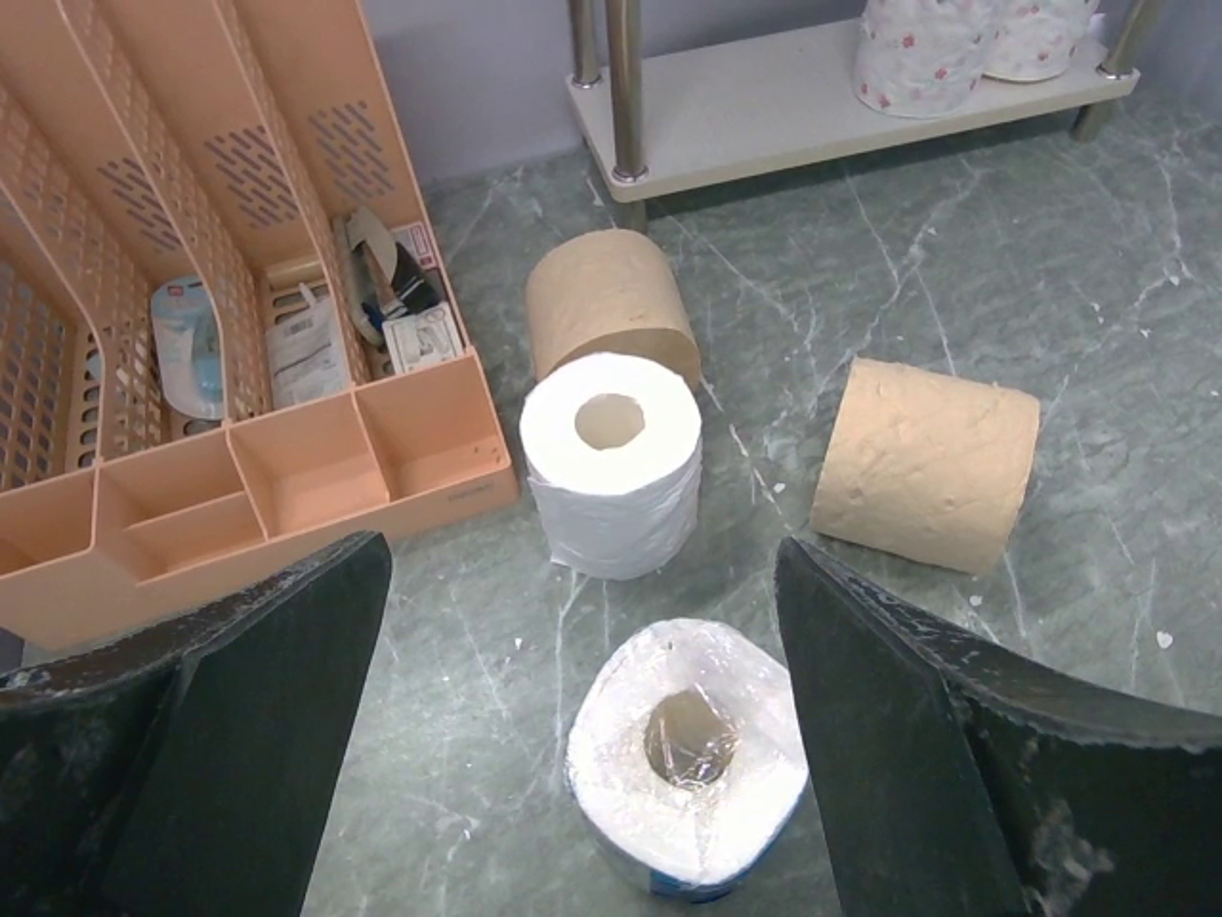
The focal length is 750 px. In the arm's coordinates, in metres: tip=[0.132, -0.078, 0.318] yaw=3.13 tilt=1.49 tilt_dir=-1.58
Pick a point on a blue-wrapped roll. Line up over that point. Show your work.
Blue-wrapped roll: at (682, 774)
Where the gripper would land: (642, 787)
Offset right in the image: about 0.017 m
Offset up in the image: about 0.006 m
Image right, in the arm's axes = (cos(yaw), sin(yaw)) = (cos(3.13), sin(3.13)) = (-1.000, 0.012)
Image up, in the arm's axes = (-sin(yaw), cos(yaw)) = (-0.012, -1.000)
Move = offset right * image right + offset up * image up = 0.017 * (-1.000, 0.012) + 0.006 * (-0.012, -1.000) = (-0.017, -0.006) m
New position = tip + move = (0.132, -0.078) + (-0.017, -0.006) = (0.115, -0.084) m
Distance to move = sqrt((-0.017)^2 + (-0.006)^2) = 0.018 m
Already lined up (within 0.02 m)? 0.018 < 0.02, so yes
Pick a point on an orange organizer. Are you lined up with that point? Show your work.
Orange organizer: at (430, 459)
Where the gripper would land: (642, 787)
Offset right in the image: about -0.155 m
Offset up in the image: about 0.249 m
Image right, in the arm's axes = (cos(yaw), sin(yaw)) = (cos(3.13), sin(3.13)) = (-1.000, 0.012)
Image up, in the arm's axes = (-sin(yaw), cos(yaw)) = (-0.012, -1.000)
Move = offset right * image right + offset up * image up = -0.155 * (-1.000, 0.012) + 0.249 * (-0.012, -1.000) = (0.152, -0.251) m
New position = tip + move = (0.132, -0.078) + (0.152, -0.251) = (0.284, -0.329) m
Distance to move = sqrt(0.152^2 + (-0.251)^2) = 0.293 m
Lined up (within 0.02 m)? 0.293 >= 0.02, so no
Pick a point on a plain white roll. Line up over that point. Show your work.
Plain white roll: at (611, 459)
Where the gripper would land: (642, 787)
Offset right in the image: about -0.015 m
Offset up in the image: about 0.175 m
Image right, in the arm's axes = (cos(yaw), sin(yaw)) = (cos(3.13), sin(3.13)) = (-1.000, 0.012)
Image up, in the arm's axes = (-sin(yaw), cos(yaw)) = (-0.012, -1.000)
Move = offset right * image right + offset up * image up = -0.015 * (-1.000, 0.012) + 0.175 * (-0.012, -1.000) = (0.013, -0.175) m
New position = tip + move = (0.132, -0.078) + (0.013, -0.175) = (0.145, -0.253) m
Distance to move = sqrt(0.013^2 + (-0.175)^2) = 0.175 m
Already lined up (within 0.02 m)? 0.175 >= 0.02, so no
